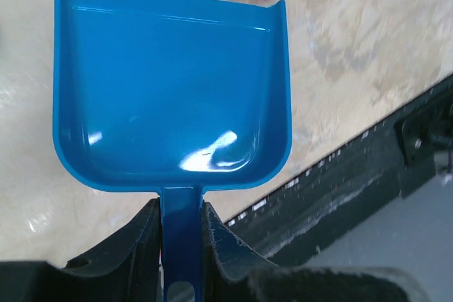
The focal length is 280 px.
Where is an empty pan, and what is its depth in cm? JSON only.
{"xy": [172, 90], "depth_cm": 14.5}
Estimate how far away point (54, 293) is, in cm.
3.1
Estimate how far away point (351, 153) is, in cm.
33.8
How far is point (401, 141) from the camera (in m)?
0.352
